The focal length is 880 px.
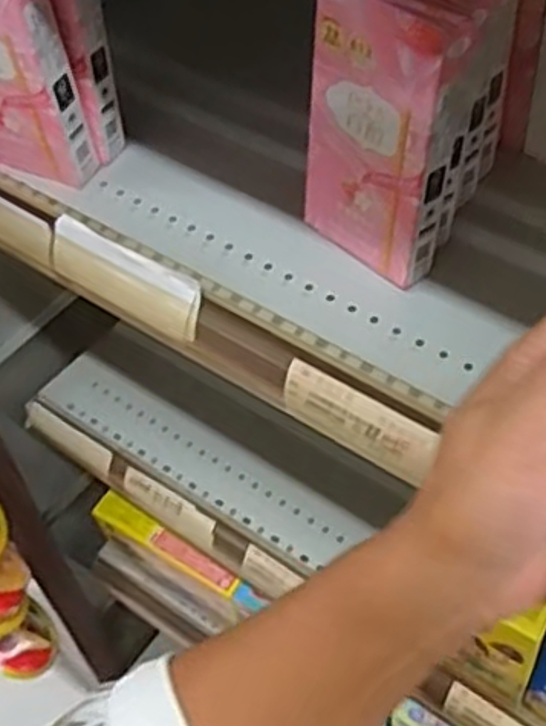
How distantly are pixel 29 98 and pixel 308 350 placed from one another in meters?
0.229

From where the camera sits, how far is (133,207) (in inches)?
22.39

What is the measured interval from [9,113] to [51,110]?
32mm

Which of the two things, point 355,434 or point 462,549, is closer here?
point 462,549

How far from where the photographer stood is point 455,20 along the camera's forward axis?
0.390m

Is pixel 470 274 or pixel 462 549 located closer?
pixel 462 549

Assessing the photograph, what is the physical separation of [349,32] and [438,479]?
0.796ft

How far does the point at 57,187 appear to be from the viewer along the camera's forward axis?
22.95 inches

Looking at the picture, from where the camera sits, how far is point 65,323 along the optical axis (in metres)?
1.004

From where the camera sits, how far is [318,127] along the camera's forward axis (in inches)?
19.09

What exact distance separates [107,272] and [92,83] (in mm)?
119

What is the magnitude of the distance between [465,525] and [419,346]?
0.197 meters

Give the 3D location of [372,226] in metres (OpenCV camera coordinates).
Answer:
(0.056, -0.078, 0.492)

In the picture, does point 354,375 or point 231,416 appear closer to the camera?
point 354,375

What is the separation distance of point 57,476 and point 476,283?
0.742 m

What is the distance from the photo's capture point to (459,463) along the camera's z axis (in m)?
0.304

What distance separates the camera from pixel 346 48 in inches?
17.30

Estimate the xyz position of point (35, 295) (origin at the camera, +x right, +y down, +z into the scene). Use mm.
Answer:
(-249, -74, 962)

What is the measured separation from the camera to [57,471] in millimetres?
1173

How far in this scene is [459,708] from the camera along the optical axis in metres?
0.675

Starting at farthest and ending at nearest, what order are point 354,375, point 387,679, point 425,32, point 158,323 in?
point 158,323, point 354,375, point 425,32, point 387,679

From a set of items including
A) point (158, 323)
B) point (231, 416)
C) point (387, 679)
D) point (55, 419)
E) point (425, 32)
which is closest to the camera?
point (387, 679)

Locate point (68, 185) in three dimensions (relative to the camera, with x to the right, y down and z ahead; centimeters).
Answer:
(-13.4, -11.8, 58.6)
